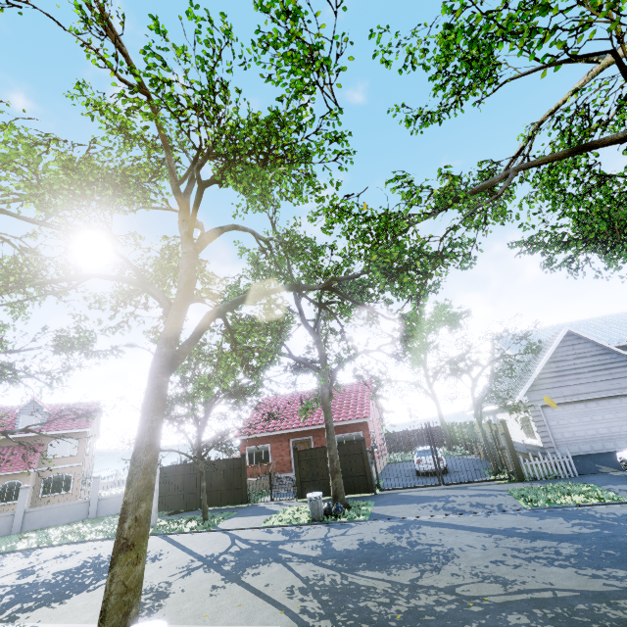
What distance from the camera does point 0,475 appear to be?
2459 cm

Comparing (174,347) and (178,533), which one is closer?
(174,347)

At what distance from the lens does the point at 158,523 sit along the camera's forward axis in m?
15.3

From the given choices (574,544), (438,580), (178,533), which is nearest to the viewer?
(438,580)

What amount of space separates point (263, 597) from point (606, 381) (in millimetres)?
18356

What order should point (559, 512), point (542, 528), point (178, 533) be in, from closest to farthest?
point (542, 528) → point (559, 512) → point (178, 533)

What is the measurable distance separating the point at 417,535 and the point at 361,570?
2.76 meters

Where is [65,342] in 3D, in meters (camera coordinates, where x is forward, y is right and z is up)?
(13.86, -10.98, -1.28)

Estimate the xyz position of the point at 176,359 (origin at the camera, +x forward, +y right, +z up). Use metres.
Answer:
(7.09, -3.09, -1.03)

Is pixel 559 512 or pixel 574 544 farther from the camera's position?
pixel 559 512

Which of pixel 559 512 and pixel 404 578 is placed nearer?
pixel 404 578

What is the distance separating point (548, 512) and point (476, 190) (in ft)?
33.2

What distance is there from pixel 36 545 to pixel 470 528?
18813mm

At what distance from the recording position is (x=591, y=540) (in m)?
7.43

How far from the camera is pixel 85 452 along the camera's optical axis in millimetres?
29812

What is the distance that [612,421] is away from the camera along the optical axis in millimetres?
15242

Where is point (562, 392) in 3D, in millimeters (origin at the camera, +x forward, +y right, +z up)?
(16109, 12812, -4053)

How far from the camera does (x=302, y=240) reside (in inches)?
607

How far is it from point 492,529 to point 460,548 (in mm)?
1745

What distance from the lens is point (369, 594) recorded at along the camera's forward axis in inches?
250

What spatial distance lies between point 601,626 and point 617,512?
21.0 ft

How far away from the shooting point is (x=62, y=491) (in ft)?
89.8

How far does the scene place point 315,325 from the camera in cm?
1727
